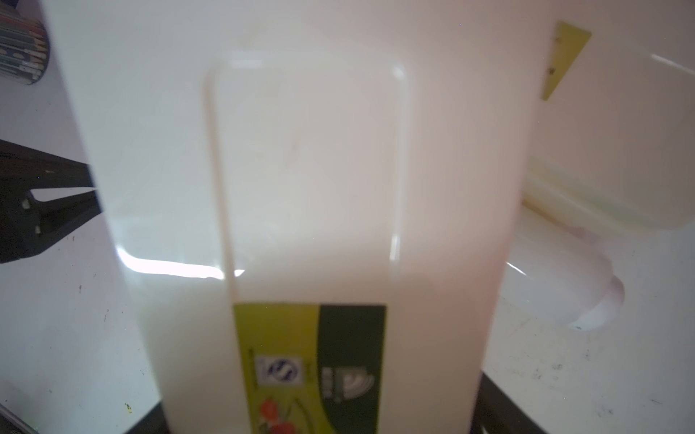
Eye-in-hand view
Point (x=59, y=296) is further than point (x=539, y=320) by how much? Round it. Tell me briefly. Roughly 6 in.
Depth to point (x=621, y=319), please. Round it. Tell me briefly. Estimated at 7 in.
Report the point-to-point distance between point (x=59, y=296) and point (x=107, y=419). Round it. Tell me briefly. Close to 7 in.
depth from camera for point (x=524, y=370)
Round it. Tell me briefly. Looks like 8 in.
